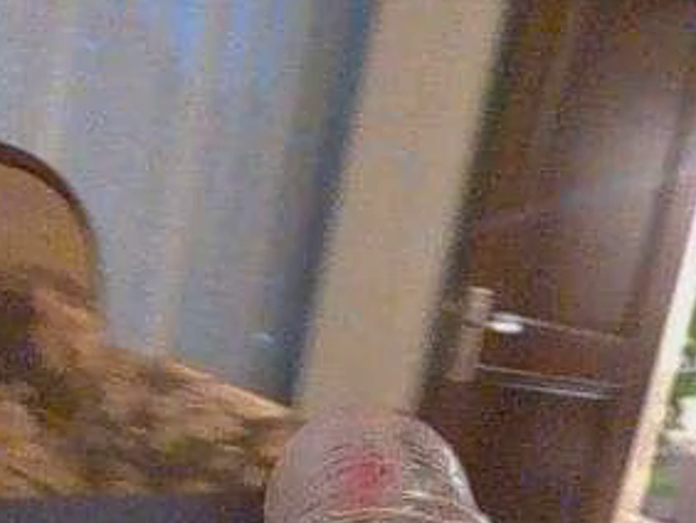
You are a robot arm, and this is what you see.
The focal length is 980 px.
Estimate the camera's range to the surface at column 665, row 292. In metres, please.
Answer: approximately 2.84 metres
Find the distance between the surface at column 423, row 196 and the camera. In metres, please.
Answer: approximately 2.61 metres
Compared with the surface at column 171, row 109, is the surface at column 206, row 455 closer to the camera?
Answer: yes
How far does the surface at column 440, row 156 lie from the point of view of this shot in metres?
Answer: approximately 2.59 metres
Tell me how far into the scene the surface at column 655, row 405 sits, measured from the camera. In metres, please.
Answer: approximately 2.89 metres
